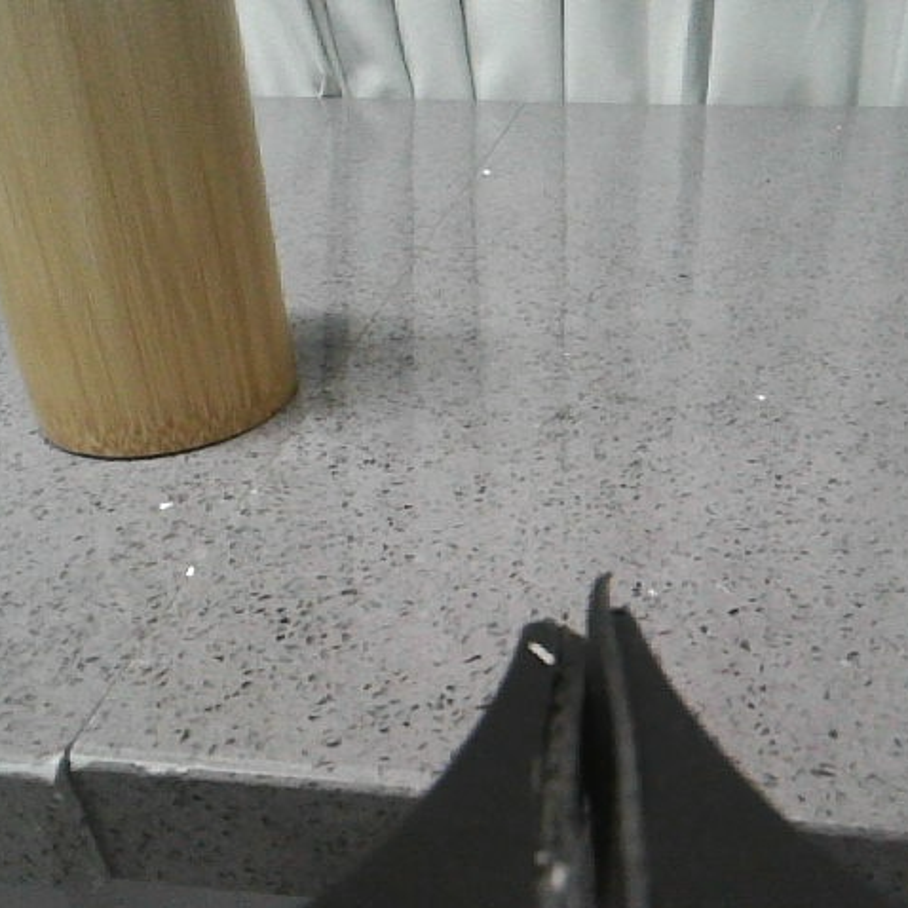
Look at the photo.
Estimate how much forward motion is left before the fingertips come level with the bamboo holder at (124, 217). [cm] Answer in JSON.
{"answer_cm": 15.4}
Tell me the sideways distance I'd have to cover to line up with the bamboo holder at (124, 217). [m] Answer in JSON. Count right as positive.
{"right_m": -0.120}
